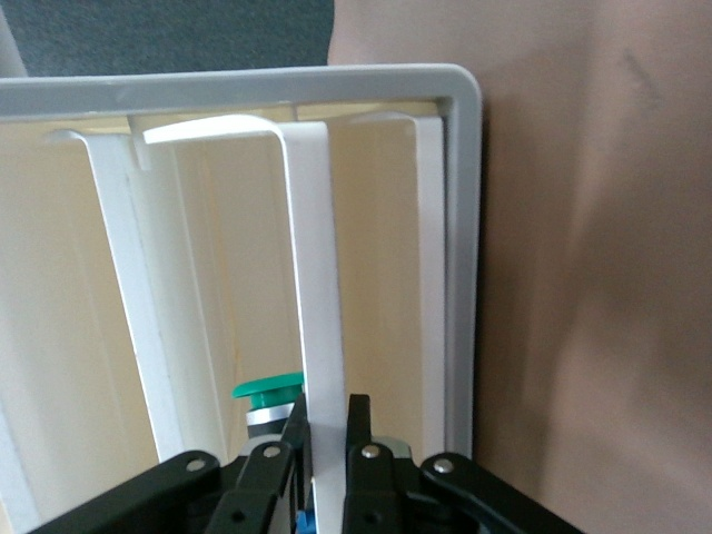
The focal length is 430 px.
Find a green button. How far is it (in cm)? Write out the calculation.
Position in the image: (278, 389)
Opposite edges: (266, 377), (272, 407)
Size in pixels = √((272 - 266)² + (407 - 377)²) = 31 px
Physical size ≈ 1.3 cm
Depth = focal length · physical size / size in pixels = 430 · 1.3 / 31 = 18.0 cm
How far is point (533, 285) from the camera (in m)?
0.171
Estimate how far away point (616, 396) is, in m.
0.133
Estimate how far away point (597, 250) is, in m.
0.135
